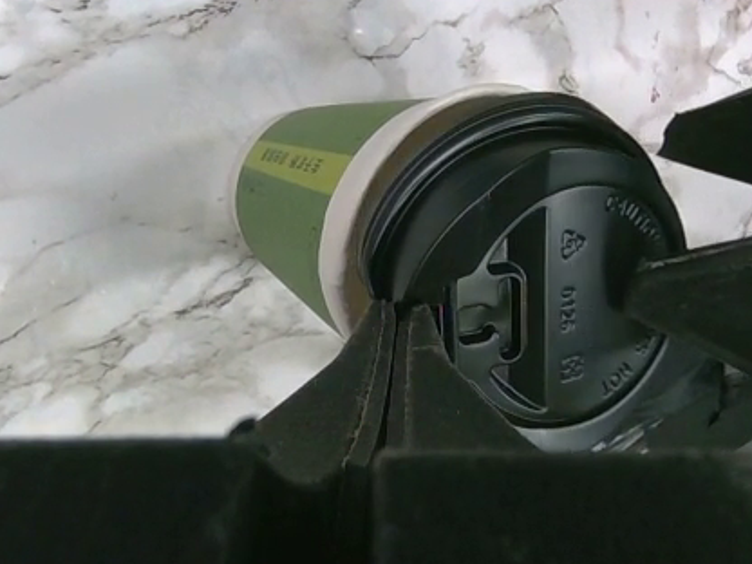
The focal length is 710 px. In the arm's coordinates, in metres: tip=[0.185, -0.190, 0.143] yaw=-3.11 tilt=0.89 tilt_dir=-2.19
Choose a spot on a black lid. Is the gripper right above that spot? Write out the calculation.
Black lid: pixel (521, 223)
Spot straight below the gripper: (323, 279)
Error right in the image ≈ 0.031 m
Error up in the image ≈ 0.016 m
Image right, in the arm's axes = (cos(yaw), sin(yaw)) = (cos(-3.11), sin(-3.11)) = (-1.000, -0.032)
Image up, in the arm's axes = (-sin(yaw), cos(yaw)) = (0.032, -1.000)
Move = error right × image right + error up × image up = 0.031 × (-1.000, -0.032) + 0.016 × (0.032, -1.000) = (-0.030, -0.017) m
Target = tip + move = (0.185, -0.190) + (-0.030, -0.017) = (0.155, -0.207) m
Distance to move = √((-0.030)² + (-0.017)²) = 0.034 m
Lined up (within 0.02 m)? 0.034 ≥ 0.02, so no
